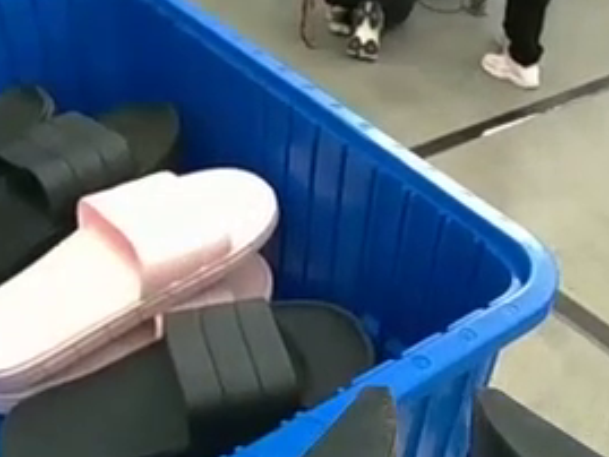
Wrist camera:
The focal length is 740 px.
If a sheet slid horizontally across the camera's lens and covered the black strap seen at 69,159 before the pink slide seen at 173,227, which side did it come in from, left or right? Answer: Left
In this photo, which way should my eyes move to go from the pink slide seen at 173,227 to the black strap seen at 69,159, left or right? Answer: Left
